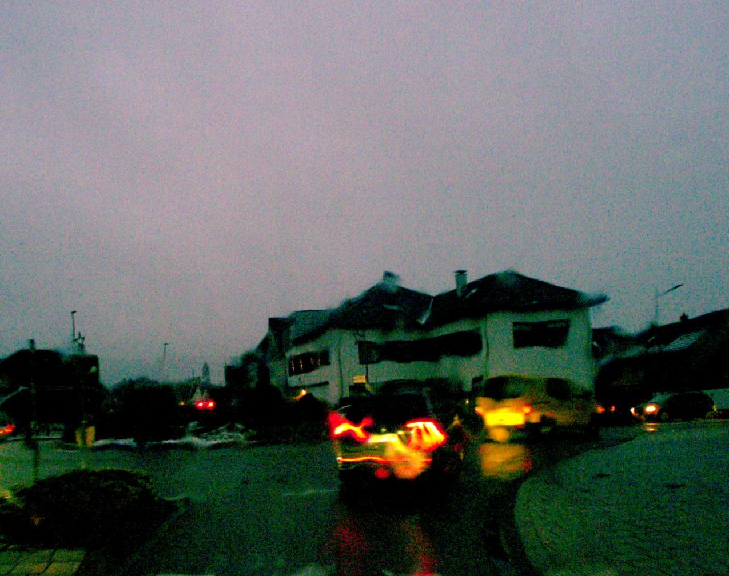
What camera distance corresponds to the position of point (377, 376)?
4288cm

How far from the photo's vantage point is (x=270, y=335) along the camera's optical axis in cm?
6590

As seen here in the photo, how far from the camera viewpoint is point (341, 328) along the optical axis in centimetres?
4243

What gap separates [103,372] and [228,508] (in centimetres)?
256

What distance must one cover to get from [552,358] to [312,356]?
19.3m

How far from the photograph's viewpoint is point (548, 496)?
7.22 meters

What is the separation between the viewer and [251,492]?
8323 mm

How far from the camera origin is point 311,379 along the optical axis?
4747cm

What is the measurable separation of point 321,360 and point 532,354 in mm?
17307

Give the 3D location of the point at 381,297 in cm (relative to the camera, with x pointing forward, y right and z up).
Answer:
(4958, 141, -92)

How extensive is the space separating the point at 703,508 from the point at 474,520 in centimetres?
241

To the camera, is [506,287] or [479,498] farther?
[506,287]

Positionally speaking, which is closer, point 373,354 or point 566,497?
point 566,497

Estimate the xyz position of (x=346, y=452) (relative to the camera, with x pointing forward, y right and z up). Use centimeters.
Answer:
(850, -27, -255)

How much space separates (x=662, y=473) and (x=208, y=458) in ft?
32.8

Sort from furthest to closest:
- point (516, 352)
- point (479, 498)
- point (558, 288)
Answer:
1. point (558, 288)
2. point (516, 352)
3. point (479, 498)

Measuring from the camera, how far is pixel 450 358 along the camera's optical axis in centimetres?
4201

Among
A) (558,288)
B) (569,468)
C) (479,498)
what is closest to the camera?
(479,498)

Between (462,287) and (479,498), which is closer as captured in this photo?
(479,498)

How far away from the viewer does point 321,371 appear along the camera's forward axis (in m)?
45.6

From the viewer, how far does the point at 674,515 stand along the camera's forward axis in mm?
6018

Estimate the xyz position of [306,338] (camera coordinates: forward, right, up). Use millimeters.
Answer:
(47288, -5010, -4226)

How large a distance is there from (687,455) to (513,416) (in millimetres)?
6565
